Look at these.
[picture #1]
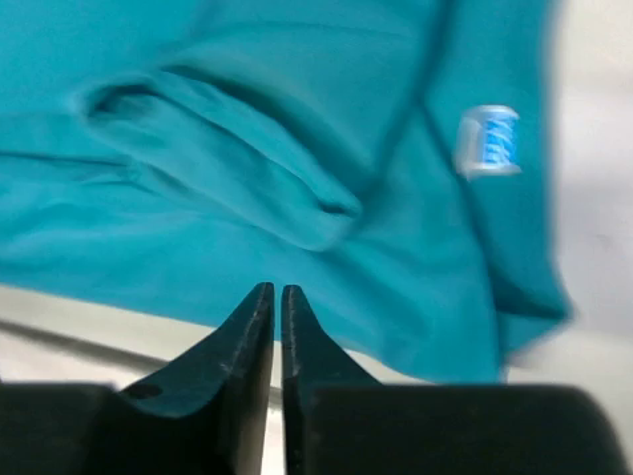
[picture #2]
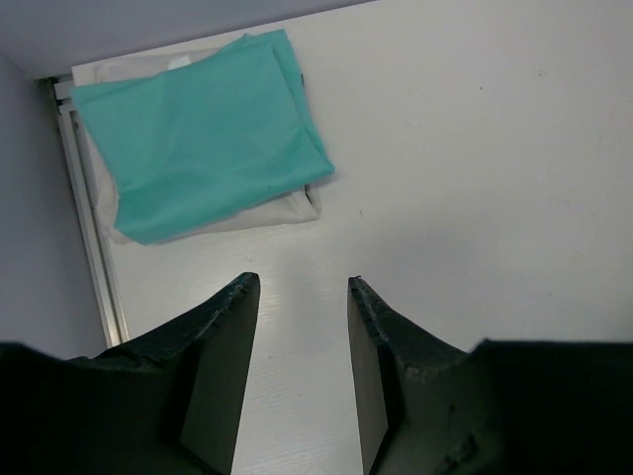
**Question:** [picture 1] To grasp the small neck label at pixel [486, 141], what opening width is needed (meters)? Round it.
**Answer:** 0.02 m

